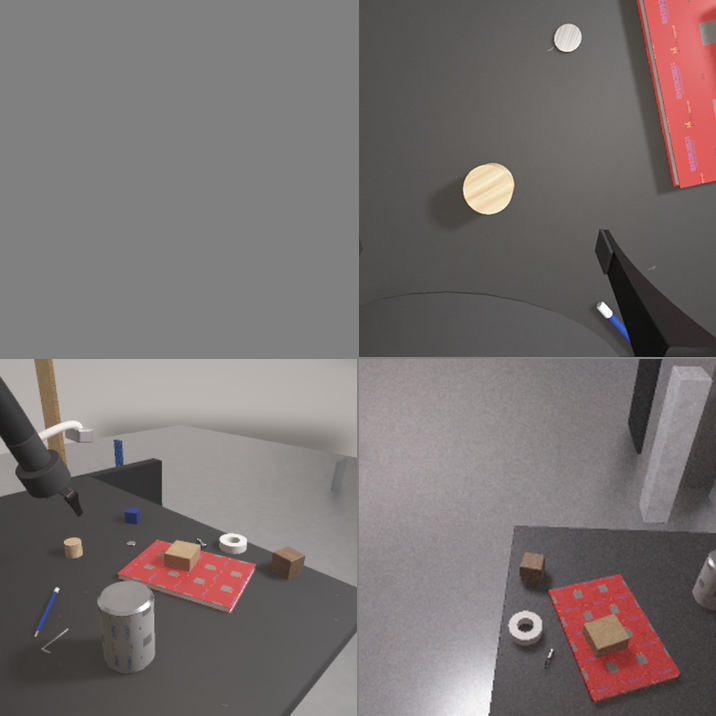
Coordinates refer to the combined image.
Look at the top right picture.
alignment offset from the gripper's centerline to the coin: right: 0.062 m and up: 0.067 m
the pen lateral side vs the fingertips: right
forward gap from the jaw tips along the gripper's pointing direction to the pen: 0.054 m
